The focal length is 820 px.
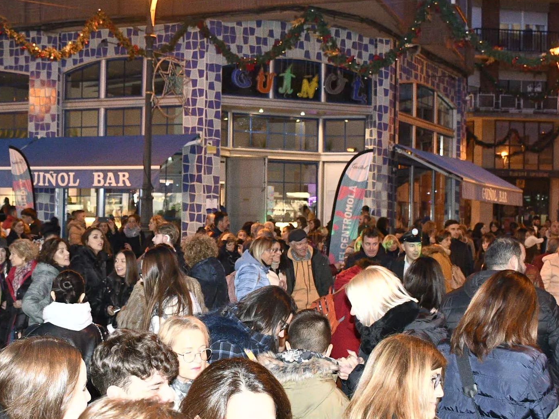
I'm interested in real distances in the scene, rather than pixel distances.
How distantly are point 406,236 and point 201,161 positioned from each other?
9.77 m

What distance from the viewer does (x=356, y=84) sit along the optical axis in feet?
64.8

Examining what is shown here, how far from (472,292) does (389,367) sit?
289 centimetres

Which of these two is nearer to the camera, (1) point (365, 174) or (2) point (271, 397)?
(2) point (271, 397)

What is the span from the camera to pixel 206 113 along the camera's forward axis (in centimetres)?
1810

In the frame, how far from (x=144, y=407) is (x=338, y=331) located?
4.89m

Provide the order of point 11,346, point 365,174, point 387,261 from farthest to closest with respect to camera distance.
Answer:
point 365,174, point 387,261, point 11,346

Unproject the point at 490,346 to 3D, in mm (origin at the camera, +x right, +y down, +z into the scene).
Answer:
(1124, 735, 4466)

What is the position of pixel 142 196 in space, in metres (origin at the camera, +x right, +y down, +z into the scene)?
(-2.39, -0.22, 14.19)

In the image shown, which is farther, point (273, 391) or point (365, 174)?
point (365, 174)

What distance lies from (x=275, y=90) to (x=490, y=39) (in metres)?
22.7

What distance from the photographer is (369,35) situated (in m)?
19.9

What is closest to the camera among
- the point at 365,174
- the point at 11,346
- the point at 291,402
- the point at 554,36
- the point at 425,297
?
the point at 11,346

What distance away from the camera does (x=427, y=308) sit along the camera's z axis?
634cm

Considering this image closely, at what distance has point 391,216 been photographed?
2010 cm

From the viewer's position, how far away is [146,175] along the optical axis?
13579 millimetres

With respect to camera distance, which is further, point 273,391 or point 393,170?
point 393,170

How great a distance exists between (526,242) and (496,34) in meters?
27.9

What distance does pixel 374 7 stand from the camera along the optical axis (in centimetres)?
1791

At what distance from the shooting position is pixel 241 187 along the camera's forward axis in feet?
64.1

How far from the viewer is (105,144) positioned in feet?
61.1

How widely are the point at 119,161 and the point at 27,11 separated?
5057mm

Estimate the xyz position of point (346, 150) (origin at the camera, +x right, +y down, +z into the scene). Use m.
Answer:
(1.59, -1.41, 20.04)
